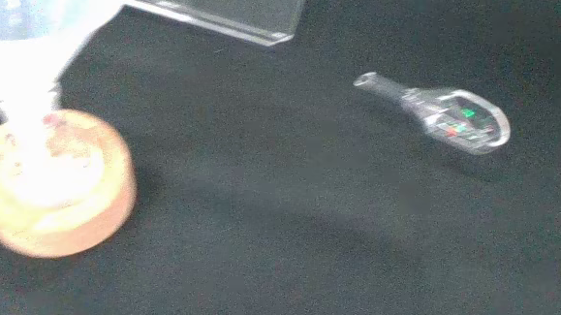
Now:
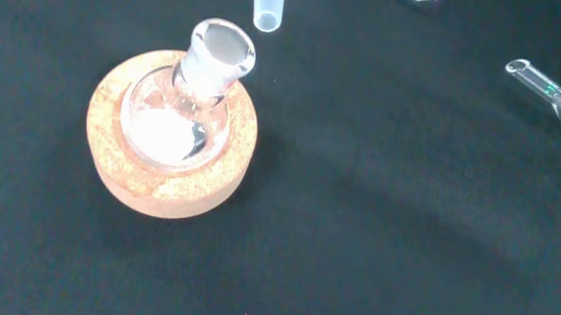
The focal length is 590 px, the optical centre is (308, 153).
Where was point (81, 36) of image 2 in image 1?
out of view
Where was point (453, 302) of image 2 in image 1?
[346, 286]
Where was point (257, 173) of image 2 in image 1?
[141, 209]
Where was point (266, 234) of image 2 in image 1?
[157, 260]
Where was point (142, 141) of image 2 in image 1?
[14, 188]
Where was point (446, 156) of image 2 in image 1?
[318, 163]
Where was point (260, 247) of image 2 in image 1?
[152, 273]
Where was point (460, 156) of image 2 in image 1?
[331, 161]
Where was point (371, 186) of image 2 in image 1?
[252, 201]
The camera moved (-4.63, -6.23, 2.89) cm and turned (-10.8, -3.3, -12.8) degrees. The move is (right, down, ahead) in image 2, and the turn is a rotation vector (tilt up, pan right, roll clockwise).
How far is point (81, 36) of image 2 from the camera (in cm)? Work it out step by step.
Same point in image 1: out of view, so can't triangulate
Estimated depth: about 31.5 cm
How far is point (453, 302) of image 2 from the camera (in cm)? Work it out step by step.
Same point in image 1: (346, 286)
Lens distortion: small
Corrected for the turn = (346, 286) rotated by (10.8, 3.3, 12.8) degrees = (361, 182)
Parallax in y = 182 - 302 = -120 px
Pixels from centre = 182 - 153 = 29 px
Depth = (focal length * move down - pixels from centre * move ahead) / parallax = (590 * (-6.23) - 29 * 2.89) / (-120) = (-3675.7 - 83.81) / (-120) = -3759.51 / (-120) = 31.3 cm
